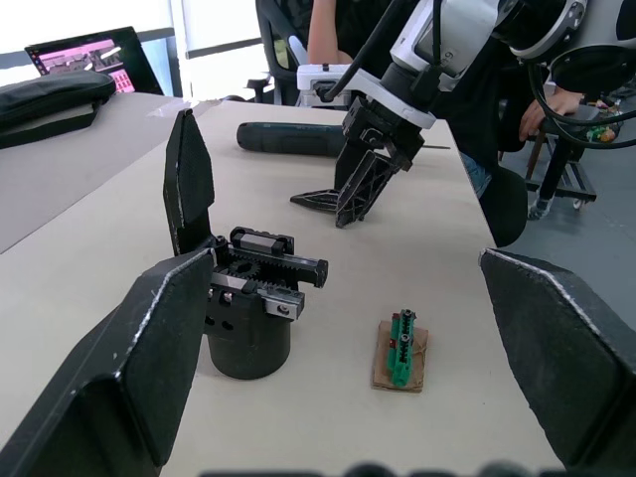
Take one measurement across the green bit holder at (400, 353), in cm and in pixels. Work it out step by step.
True size ≈ 4.7 cm
Edges: (398, 386), (404, 310)
Apparent size = √((404 - 398)² + (386 - 310)²) = 76 px
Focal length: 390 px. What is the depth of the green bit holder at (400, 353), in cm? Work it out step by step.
Distance from the camera = focal length × true size / apparent size = 390 × 4.7 / 76 = 24.1 cm
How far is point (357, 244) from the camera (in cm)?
33.1
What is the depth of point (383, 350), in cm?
23.5
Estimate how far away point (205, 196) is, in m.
0.196
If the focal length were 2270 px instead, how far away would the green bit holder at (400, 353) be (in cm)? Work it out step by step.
Distance from the camera = focal length × true size / apparent size = 2270 × 4.7 / 76 = 140.4 cm
